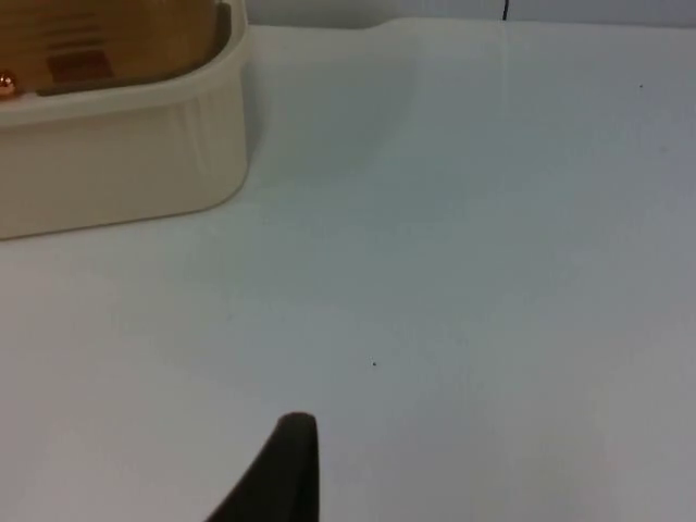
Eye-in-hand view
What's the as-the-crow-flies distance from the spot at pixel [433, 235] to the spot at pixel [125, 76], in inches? They're about 10.0 in apart.
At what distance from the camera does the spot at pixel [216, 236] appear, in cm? Roughly 53.5 cm from the viewpoint.
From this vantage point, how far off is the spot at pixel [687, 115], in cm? The depth is 62.4 cm.
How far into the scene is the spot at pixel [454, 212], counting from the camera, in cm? 54.8 cm, roughly.
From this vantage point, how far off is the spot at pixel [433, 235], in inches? Roughly 21.0 in.
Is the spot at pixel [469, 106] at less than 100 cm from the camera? yep
